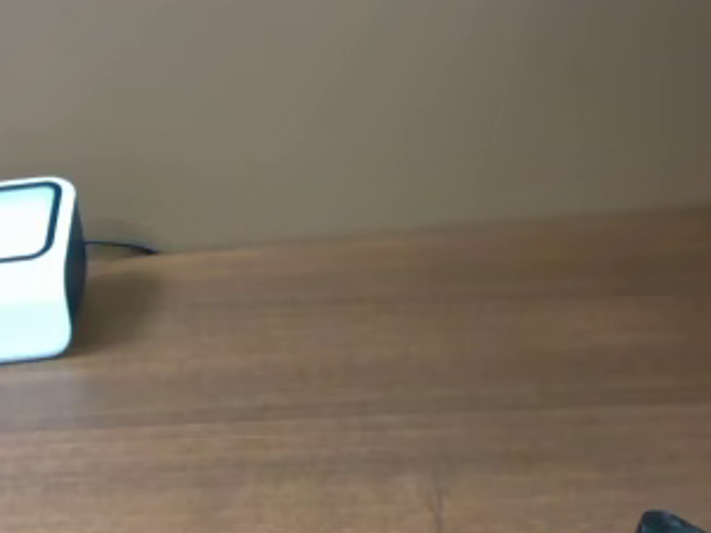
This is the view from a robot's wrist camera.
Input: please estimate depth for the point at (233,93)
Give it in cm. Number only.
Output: 57.8
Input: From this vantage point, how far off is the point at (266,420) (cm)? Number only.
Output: 42.3
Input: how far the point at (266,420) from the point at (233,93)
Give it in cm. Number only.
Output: 27.0
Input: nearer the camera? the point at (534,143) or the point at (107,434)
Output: point at (107,434)
